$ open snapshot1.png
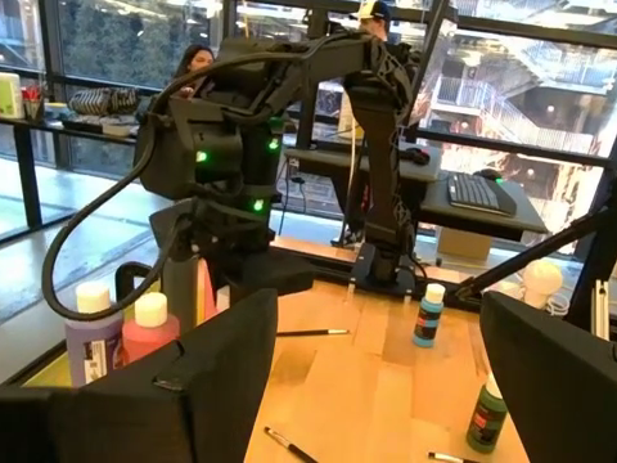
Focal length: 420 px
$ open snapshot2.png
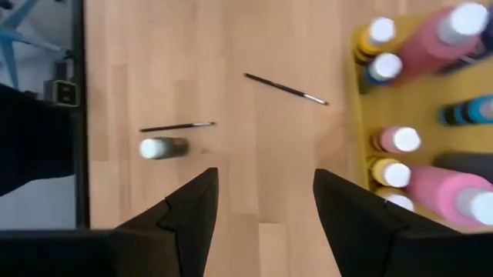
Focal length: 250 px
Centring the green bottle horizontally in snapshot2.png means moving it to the right.
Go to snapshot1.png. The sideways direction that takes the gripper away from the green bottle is left.
